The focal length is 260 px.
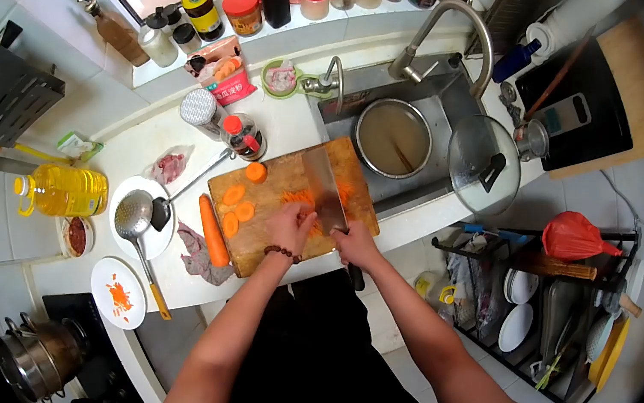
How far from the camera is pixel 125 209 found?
0.590 meters

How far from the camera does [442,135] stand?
0.939m

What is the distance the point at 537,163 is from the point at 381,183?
633 millimetres

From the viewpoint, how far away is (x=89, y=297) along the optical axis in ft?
2.051

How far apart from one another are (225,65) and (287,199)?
1.213 feet

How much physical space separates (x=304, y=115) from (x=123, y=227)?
60.9 centimetres

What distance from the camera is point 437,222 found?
2.359 feet

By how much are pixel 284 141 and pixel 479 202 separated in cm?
60.9

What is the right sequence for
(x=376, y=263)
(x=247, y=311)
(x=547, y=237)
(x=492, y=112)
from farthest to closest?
(x=492, y=112) → (x=547, y=237) → (x=376, y=263) → (x=247, y=311)

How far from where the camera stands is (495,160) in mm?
672

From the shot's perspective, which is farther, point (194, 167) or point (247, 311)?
point (194, 167)

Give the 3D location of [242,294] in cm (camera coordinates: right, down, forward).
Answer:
(-13.2, 16.0, 41.2)

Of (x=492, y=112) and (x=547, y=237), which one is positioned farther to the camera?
(x=492, y=112)

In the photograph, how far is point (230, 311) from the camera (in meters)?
0.373

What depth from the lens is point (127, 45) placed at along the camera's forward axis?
16.02 inches

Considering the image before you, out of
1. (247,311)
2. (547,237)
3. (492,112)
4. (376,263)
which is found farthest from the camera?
(492,112)

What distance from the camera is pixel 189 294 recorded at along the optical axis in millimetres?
658

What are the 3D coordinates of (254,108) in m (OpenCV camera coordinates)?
(-0.186, -0.259, 0.687)

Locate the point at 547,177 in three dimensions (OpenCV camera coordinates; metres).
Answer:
(1.098, -0.084, 0.920)

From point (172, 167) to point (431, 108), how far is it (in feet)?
3.204

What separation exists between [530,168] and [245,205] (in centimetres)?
96.0

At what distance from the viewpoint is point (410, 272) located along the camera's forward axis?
1535 mm

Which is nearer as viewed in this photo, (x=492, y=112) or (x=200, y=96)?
(x=200, y=96)
